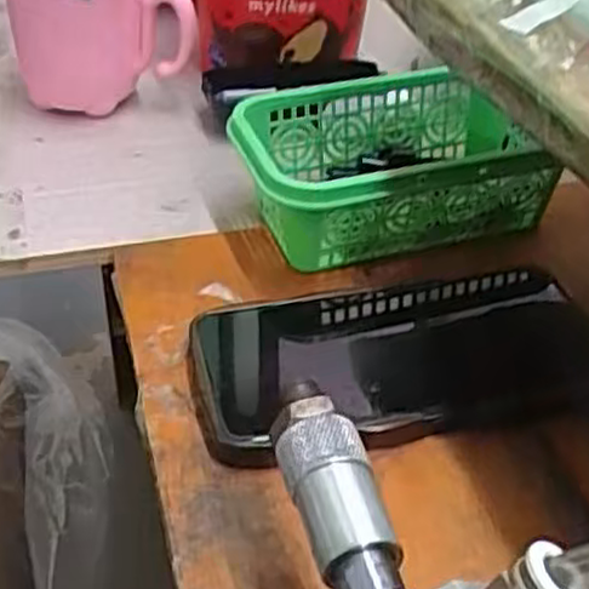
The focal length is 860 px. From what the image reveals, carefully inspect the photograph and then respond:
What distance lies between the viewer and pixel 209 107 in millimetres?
519

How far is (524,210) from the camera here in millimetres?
429

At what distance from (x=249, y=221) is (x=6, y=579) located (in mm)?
393

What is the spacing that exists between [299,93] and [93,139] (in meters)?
0.14

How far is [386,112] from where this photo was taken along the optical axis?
1.488 ft

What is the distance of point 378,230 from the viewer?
40.2 centimetres

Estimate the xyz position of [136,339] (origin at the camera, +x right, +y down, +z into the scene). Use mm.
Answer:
(-67, 19, 364)

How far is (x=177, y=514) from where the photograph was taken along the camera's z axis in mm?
304

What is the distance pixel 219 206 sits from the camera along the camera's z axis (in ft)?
1.48

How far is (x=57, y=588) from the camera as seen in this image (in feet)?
1.86

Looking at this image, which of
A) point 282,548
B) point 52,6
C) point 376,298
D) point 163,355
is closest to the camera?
point 282,548

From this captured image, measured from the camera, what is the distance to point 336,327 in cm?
42.6

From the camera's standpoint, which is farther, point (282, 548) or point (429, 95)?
point (429, 95)

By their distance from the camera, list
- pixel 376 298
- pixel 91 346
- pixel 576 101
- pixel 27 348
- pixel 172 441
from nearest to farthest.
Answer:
pixel 576 101 → pixel 172 441 → pixel 376 298 → pixel 27 348 → pixel 91 346

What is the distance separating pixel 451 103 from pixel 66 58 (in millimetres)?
257

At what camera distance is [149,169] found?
18.92 inches

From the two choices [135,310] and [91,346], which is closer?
[135,310]

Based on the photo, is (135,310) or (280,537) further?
(135,310)

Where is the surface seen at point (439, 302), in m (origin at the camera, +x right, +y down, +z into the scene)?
(0.072, 0.004, 0.439)

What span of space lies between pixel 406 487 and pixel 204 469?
7.4cm

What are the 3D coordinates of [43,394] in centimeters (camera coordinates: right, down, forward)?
(-20.0, 8.0, 67.6)

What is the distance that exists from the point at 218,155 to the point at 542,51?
22.9 cm

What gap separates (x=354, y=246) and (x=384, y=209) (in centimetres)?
2.7
